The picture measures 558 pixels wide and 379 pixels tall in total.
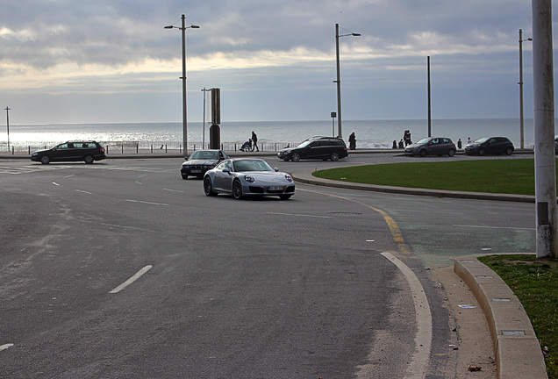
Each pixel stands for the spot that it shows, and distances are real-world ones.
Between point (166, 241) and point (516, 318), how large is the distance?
7.59 meters

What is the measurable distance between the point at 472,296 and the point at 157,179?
24631 millimetres

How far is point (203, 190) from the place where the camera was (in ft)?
80.5

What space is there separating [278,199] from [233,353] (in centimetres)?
1570

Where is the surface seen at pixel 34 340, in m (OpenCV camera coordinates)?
(-2.26, 1.40, 6.18)

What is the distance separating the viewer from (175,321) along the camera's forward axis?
6.84 metres

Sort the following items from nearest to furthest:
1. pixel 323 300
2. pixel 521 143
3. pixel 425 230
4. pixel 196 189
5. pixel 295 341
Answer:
pixel 295 341
pixel 323 300
pixel 425 230
pixel 196 189
pixel 521 143

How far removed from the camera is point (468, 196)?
22.0 metres

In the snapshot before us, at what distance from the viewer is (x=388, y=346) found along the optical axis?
6.07 meters

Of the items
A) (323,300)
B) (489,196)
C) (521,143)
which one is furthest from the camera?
(521,143)

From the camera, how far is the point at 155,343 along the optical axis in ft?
20.0

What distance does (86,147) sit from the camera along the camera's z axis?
49.4 meters

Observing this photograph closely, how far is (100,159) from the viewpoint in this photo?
1948 inches

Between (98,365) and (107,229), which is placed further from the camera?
(107,229)

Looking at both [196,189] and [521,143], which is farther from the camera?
[521,143]

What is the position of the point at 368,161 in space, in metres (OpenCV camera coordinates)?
(6.23, -1.93, 46.78)

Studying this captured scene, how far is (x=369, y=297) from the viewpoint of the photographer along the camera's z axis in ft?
26.0

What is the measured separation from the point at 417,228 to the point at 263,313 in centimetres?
755

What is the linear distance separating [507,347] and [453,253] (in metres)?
5.67

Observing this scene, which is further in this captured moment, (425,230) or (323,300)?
(425,230)

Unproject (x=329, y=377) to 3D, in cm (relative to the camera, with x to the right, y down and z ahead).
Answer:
(40, 147, 524)

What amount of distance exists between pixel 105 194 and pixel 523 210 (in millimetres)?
13613

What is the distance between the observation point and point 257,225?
48.3ft
